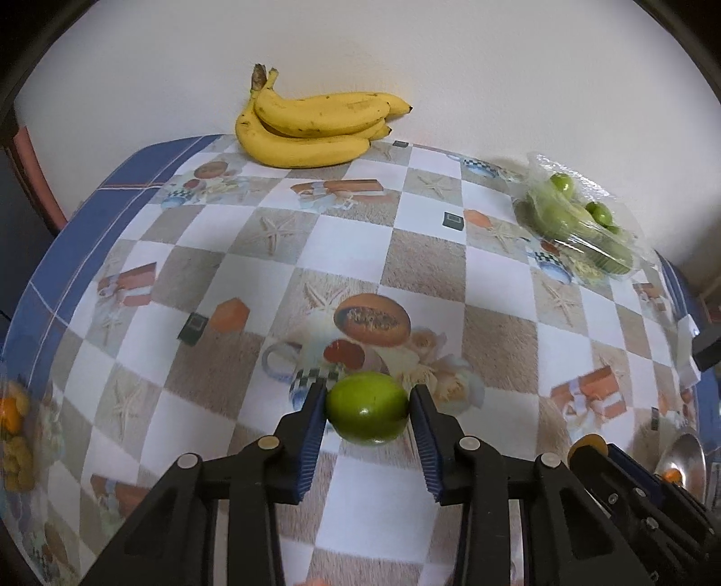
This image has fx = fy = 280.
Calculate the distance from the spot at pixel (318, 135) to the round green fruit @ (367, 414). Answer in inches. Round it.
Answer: I get 11 inches.
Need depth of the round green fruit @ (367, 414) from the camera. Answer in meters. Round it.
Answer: About 0.10 meters from the camera.
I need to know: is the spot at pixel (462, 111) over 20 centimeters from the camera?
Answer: Yes
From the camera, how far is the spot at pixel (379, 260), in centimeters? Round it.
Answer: It's 22 centimeters away.
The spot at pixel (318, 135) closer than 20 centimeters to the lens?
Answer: No
